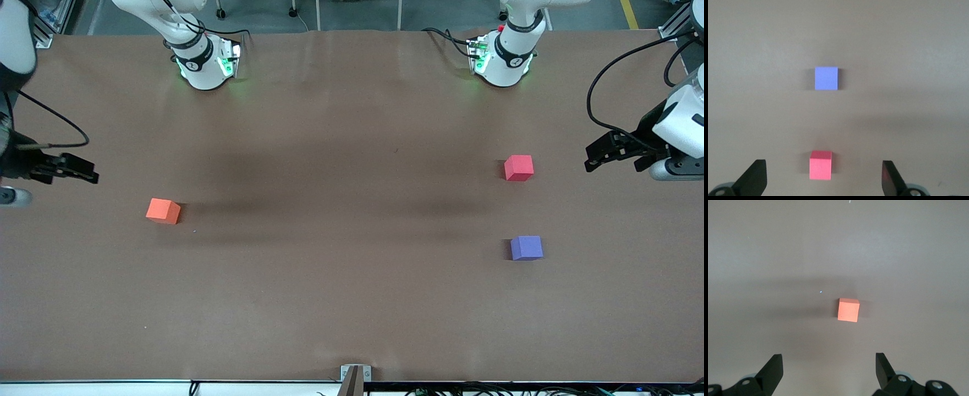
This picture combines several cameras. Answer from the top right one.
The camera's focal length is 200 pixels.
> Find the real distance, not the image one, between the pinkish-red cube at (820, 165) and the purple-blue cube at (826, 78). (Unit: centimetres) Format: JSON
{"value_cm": 24.5}
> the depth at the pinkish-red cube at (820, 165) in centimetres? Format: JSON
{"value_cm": 55.8}
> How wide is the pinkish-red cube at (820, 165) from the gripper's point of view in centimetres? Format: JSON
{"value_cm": 6.3}
